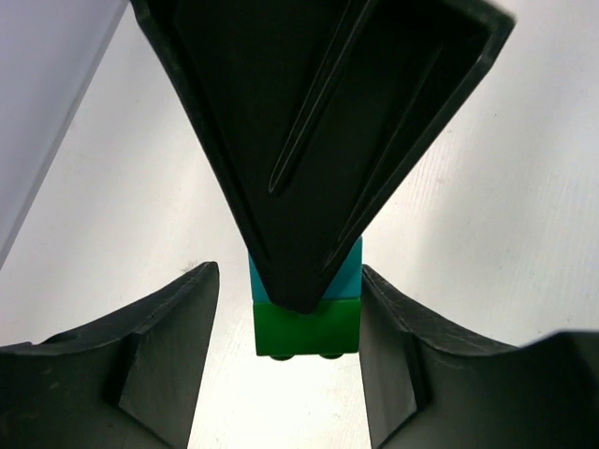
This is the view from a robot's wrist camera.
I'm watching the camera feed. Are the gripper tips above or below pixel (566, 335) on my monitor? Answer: Above
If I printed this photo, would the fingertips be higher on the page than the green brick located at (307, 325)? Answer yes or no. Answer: Yes
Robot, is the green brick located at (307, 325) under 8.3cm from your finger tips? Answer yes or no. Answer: Yes
